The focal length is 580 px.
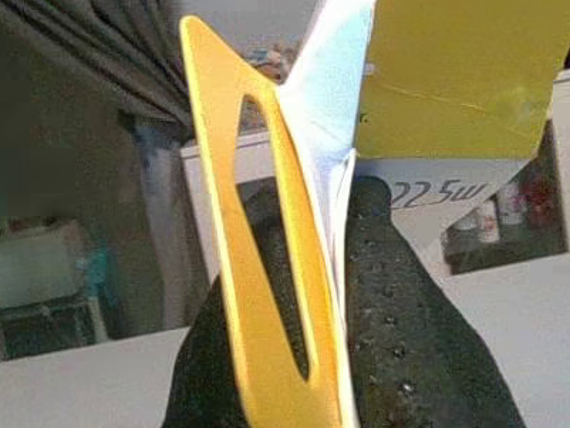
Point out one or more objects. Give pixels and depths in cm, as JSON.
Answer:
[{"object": "yellow packaging", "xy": [471, 59], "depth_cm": 10.6}]

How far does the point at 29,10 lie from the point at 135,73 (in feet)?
0.819

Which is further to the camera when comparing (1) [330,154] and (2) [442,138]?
(2) [442,138]

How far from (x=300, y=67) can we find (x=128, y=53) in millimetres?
1193

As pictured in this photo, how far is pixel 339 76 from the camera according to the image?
0.094 m

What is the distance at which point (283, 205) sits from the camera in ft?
0.229

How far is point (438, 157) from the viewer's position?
12.3 centimetres

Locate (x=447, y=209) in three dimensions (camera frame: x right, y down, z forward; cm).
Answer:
(3.9, -0.1, 14.2)

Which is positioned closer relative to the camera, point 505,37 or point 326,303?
point 326,303

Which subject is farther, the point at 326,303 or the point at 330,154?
the point at 330,154

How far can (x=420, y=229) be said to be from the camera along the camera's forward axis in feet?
0.490

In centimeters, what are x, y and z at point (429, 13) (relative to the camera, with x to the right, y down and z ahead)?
(2.5, -3.4, 9.8)

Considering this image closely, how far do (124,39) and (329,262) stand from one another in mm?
1234

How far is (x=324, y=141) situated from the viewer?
0.088 m

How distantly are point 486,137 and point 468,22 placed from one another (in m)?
0.030

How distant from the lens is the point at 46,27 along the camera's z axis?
3.819ft

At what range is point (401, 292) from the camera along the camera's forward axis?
6.6 cm

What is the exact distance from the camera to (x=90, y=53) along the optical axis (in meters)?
1.187
